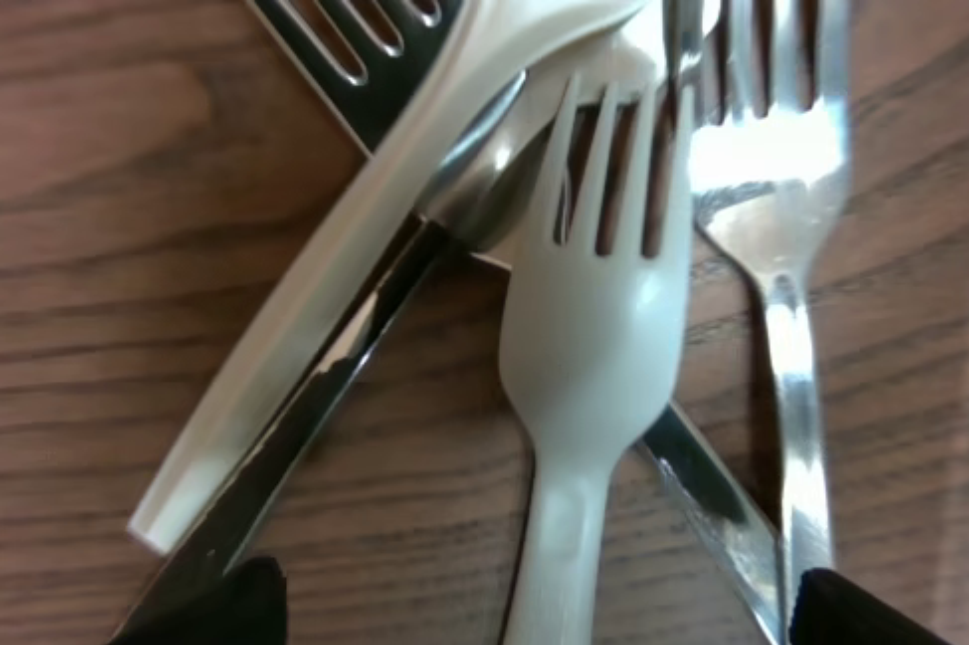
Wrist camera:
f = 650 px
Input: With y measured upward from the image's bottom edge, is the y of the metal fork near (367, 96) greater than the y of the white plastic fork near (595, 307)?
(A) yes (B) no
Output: (A)
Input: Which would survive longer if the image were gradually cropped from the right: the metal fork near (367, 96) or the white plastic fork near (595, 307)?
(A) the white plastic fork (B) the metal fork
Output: (B)
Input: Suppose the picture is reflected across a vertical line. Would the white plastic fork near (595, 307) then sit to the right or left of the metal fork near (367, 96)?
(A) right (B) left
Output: (B)
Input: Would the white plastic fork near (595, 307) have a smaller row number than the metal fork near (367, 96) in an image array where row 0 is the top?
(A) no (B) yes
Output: (A)
